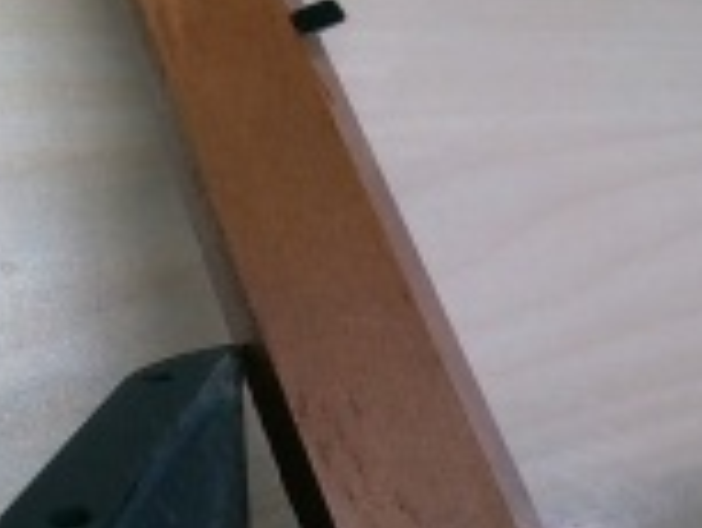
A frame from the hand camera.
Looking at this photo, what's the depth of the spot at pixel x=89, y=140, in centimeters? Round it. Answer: I'd estimate 14 cm.
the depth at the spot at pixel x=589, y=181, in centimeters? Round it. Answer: Maybe 17 cm.
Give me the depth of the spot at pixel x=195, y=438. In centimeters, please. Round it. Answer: Estimated at 8 cm.
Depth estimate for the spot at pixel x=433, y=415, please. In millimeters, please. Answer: About 92 mm from the camera.
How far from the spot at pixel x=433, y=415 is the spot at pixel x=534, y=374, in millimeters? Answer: Roughly 60 mm.
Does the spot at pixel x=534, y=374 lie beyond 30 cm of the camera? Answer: no
